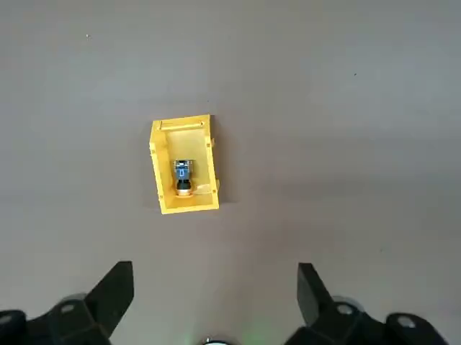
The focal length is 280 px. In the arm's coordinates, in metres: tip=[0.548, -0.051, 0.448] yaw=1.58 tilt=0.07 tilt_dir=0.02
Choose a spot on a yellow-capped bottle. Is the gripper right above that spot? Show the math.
Yellow-capped bottle: at (182, 177)
Spot straight below the gripper: (231, 159)
Offset right in the image ≈ -0.096 m
Offset up in the image ≈ -0.030 m
Image right, in the arm's axes = (cos(yaw), sin(yaw)) = (cos(1.58), sin(1.58)) = (-0.009, 1.000)
Image up, in the arm's axes = (-sin(yaw), cos(yaw)) = (-1.000, -0.009)
Move = offset right × image right + offset up × image up = -0.096 × (-0.009, 1.000) + (-0.030) × (-1.000, -0.009) = (0.031, -0.096) m
Target = tip + move = (0.548, -0.051) + (0.031, -0.096) = (0.579, -0.147) m
Distance to move = √(0.031² + (-0.096)²) = 0.101 m
Lined up (within 0.02 m)? 0.101 ≥ 0.02, so no
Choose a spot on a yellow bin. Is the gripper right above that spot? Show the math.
Yellow bin: at (163, 198)
Spot straight below the gripper: (231, 159)
Offset right in the image ≈ -0.126 m
Offset up in the image ≈ -0.060 m
Image right, in the arm's axes = (cos(yaw), sin(yaw)) = (cos(1.58), sin(1.58)) = (-0.009, 1.000)
Image up, in the arm's axes = (-sin(yaw), cos(yaw)) = (-1.000, -0.009)
Move = offset right × image right + offset up × image up = -0.126 × (-0.009, 1.000) + (-0.060) × (-1.000, -0.009) = (0.061, -0.125) m
Target = tip + move = (0.548, -0.051) + (0.061, -0.125) = (0.609, -0.176) m
Distance to move = √(0.061² + (-0.125)²) = 0.139 m
Lined up (within 0.02 m)? 0.139 ≥ 0.02, so no
